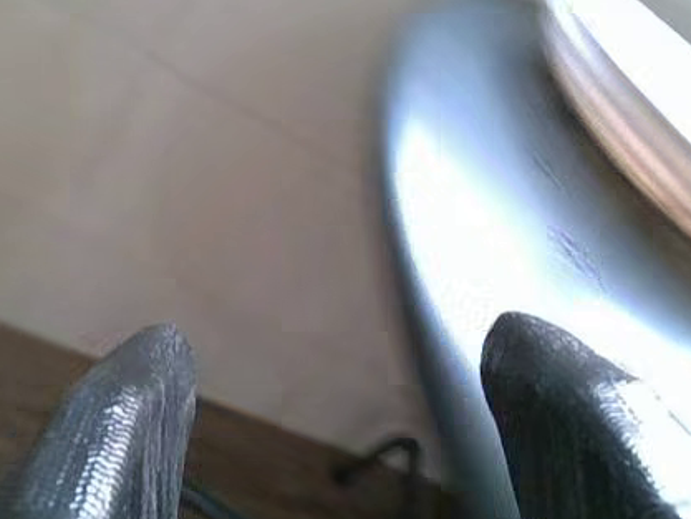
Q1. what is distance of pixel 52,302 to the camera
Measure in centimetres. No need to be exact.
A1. 82

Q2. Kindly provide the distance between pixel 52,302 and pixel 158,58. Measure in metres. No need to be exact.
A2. 0.40

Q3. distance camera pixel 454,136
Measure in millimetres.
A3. 299

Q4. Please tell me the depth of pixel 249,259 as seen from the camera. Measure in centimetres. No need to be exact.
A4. 77

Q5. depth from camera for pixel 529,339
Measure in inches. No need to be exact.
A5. 4

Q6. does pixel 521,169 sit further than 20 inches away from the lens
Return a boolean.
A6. False

